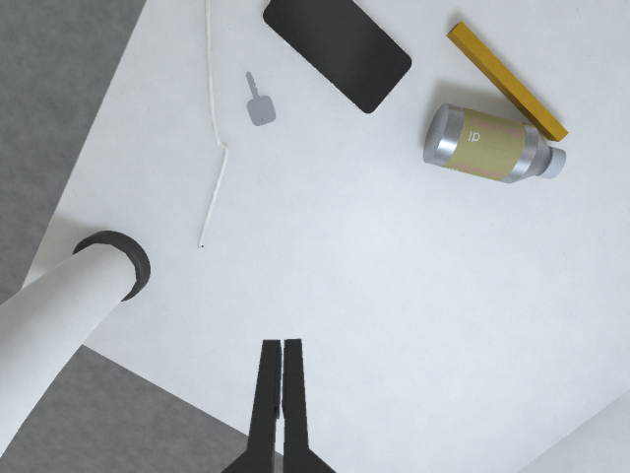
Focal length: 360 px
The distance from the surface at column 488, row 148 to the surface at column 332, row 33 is 182 mm.
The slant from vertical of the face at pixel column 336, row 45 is 90°.
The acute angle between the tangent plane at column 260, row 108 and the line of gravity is 90°.
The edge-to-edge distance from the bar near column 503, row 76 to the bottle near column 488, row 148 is 8 mm.
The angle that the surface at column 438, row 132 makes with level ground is 89°.
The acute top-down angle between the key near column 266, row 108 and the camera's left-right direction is 73°.
